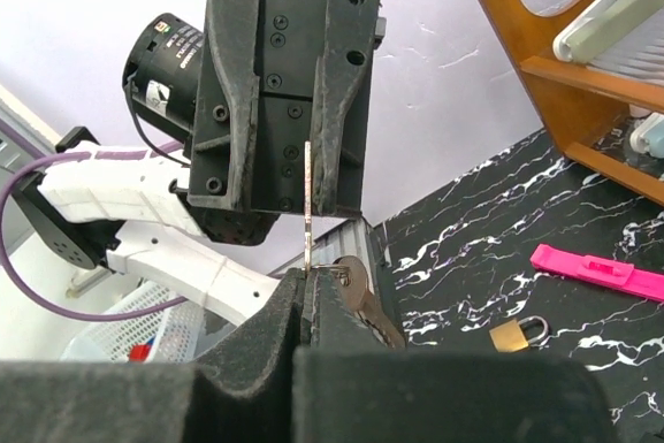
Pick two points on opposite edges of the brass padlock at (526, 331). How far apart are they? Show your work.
Actual size ≈ 5.7 cm
Endpoints: (492, 341), (548, 326)
Size in the image = sqrt((548 - 492)^2 + (341 - 326)^2) = 58 px
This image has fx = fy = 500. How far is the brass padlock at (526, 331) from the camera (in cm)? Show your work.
Distance from the camera = focal length * actual size / size in the image = 500 * 5.7 / 58 = 49.1 cm
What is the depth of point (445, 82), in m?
0.729
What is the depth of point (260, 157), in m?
0.204
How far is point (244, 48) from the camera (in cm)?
18.9
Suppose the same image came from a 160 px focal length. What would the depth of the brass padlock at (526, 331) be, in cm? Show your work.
Distance from the camera = focal length * actual size / size in the image = 160 * 5.7 / 58 = 15.7 cm
